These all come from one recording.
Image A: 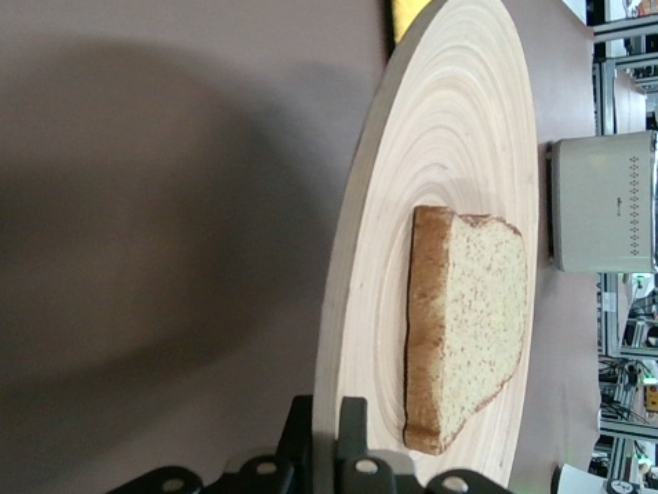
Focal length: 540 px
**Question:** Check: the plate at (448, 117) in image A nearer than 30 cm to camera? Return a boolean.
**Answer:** True

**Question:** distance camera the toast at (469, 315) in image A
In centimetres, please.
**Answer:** 25.0 cm

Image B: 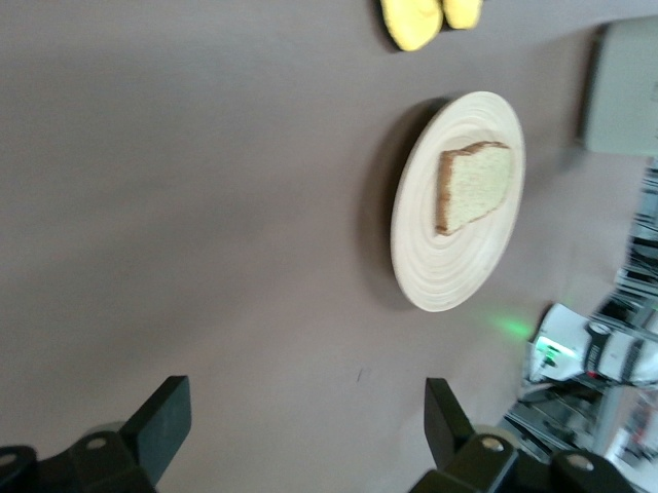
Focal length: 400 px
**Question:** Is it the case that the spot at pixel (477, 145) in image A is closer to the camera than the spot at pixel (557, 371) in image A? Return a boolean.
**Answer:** True

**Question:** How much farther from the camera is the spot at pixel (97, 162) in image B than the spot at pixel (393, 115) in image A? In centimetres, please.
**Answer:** 12.3 cm

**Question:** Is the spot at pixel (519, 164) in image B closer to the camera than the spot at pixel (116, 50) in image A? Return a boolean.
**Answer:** False

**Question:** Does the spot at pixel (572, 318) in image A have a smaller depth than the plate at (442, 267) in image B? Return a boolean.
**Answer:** False

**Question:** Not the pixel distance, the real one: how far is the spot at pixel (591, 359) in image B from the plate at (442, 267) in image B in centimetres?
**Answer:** 63.2 cm

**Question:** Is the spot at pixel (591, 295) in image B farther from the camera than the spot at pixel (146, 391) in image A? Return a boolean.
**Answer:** True

